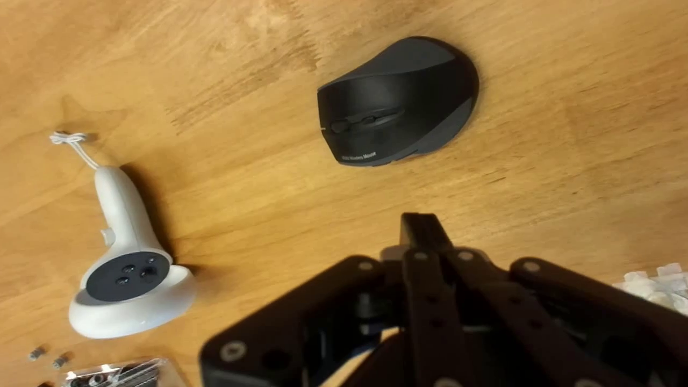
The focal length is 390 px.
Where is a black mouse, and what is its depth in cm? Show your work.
Location: (408, 102)
Endpoints: (329, 148), (472, 62)
Size in pixels = √((472 − 329)² + (148 − 62)²) = 167 px
Physical size ≈ 10.3 cm
Depth = focal length × physical size / size in pixels = 390 × 10.3 / 167 = 24.1 cm
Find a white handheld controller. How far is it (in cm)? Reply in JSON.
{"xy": [129, 241], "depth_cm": 32.6}
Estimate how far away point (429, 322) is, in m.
0.09
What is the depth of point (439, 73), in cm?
22.6
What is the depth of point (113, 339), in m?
0.44
